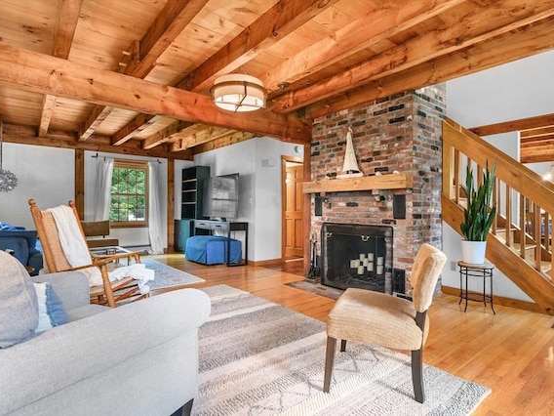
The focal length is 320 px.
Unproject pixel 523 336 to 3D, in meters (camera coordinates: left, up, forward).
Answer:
(-2.03, -1.05, 2.56)

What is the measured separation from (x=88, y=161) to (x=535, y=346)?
7991 mm

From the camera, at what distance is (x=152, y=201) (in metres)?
7.70

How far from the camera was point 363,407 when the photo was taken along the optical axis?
5.47 feet

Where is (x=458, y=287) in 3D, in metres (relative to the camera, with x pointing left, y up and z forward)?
(-2.20, -0.96, 3.78)

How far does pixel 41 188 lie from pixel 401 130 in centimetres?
685

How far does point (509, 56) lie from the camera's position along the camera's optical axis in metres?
2.84

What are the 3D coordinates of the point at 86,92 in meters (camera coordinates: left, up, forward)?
(1.81, 1.10, 3.13)

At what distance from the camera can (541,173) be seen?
872 cm

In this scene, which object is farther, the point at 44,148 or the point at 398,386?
the point at 44,148

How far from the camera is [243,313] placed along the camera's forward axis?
3152 mm

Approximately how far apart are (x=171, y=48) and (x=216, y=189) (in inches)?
127

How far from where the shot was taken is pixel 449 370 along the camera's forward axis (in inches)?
80.4

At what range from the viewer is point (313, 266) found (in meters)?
4.71

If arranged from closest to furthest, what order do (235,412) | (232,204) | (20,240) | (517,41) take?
(235,412)
(517,41)
(20,240)
(232,204)

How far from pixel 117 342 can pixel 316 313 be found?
7.59ft

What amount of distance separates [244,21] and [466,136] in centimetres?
287

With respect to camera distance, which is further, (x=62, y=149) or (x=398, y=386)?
(x=62, y=149)

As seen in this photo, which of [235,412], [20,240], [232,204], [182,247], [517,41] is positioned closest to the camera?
[235,412]

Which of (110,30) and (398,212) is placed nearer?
(110,30)

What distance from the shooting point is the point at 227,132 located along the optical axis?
642 centimetres

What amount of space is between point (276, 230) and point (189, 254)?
1.77 meters

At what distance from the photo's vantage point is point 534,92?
4.22 m
